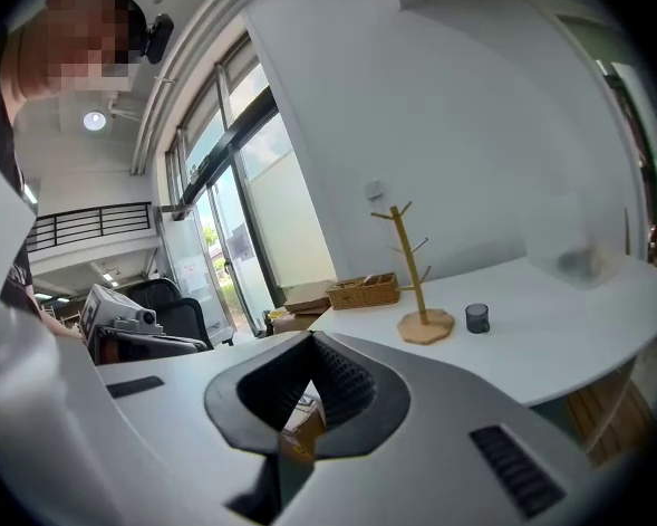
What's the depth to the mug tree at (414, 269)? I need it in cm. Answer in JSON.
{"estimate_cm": 41.3}

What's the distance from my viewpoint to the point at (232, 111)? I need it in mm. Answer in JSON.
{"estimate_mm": 1532}

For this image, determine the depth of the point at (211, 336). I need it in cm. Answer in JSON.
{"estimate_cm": 230.8}

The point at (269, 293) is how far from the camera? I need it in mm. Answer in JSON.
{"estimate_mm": 1873}

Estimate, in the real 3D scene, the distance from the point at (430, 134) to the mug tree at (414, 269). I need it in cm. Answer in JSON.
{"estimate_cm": 75.1}

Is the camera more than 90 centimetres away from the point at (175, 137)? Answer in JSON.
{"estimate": true}

